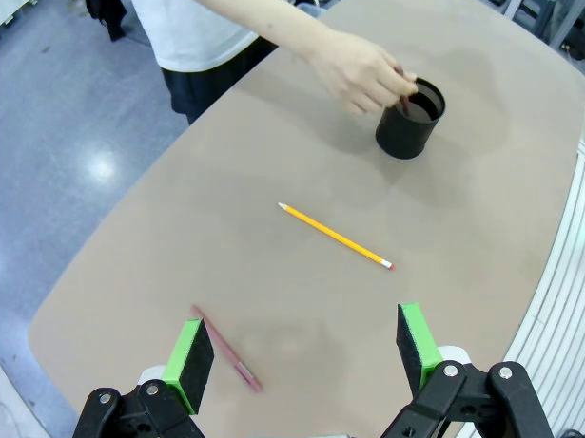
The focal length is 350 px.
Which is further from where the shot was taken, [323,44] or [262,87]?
[262,87]

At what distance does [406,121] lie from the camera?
43.5cm

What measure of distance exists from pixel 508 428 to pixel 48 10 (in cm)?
387.0

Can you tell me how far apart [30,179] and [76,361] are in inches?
70.68

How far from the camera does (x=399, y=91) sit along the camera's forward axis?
0.402 meters

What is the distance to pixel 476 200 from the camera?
0.490 metres

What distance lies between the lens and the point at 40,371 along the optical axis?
1271mm

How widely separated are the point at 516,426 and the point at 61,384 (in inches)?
22.68

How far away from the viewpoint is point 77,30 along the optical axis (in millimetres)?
2077

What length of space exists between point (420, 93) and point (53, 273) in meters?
1.772

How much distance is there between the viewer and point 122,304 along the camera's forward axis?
450 mm

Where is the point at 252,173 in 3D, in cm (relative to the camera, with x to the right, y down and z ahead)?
(-6.0, -6.9, 51.4)

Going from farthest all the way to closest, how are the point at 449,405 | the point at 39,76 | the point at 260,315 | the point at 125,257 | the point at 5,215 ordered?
the point at 39,76 → the point at 5,215 → the point at 125,257 → the point at 260,315 → the point at 449,405

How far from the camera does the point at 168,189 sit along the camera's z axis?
509mm

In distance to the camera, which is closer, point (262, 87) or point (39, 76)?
point (262, 87)

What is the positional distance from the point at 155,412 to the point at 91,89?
2.317 meters

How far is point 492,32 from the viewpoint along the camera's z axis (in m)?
0.631

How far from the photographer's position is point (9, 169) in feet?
5.493

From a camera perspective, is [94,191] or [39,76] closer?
[94,191]

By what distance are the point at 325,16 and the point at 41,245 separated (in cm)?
173.9

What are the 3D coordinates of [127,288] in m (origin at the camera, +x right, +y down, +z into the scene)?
(-0.240, 0.100, 0.458)

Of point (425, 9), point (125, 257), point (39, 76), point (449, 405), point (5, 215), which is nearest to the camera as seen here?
point (449, 405)

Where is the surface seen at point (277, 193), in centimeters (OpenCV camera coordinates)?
(-2.2, -3.7, 50.2)
